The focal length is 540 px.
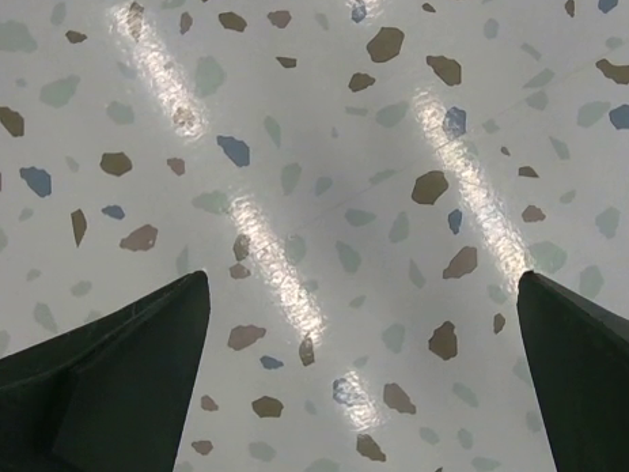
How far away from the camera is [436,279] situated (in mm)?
261

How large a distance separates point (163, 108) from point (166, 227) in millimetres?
59

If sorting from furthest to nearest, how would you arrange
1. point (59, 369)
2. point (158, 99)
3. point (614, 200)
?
1. point (158, 99)
2. point (614, 200)
3. point (59, 369)

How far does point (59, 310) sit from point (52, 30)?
0.460 feet

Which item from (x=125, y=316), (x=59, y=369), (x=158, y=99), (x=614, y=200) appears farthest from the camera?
(x=158, y=99)

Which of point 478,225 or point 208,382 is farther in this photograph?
point 208,382

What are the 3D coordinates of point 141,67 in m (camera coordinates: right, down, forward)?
(-0.083, -0.082, 0.266)

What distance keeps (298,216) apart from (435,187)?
0.069 meters

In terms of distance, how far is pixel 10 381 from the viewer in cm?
7.8

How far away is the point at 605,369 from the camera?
92mm

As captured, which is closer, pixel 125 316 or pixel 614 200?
pixel 125 316

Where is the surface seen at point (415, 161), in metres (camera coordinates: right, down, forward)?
(0.049, -0.036, 0.254)

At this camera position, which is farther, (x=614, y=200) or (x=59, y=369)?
(x=614, y=200)

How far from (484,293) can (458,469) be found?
0.095m

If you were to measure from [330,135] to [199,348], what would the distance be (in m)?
0.143

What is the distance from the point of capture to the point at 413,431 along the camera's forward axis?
0.898ft

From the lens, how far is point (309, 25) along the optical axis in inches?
9.93

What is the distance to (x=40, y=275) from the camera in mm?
289

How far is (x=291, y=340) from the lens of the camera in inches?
10.85

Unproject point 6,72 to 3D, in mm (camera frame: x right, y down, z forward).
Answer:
(-152, -81, 276)

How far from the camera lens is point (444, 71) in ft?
0.809

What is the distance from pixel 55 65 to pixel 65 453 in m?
0.239

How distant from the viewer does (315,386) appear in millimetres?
277
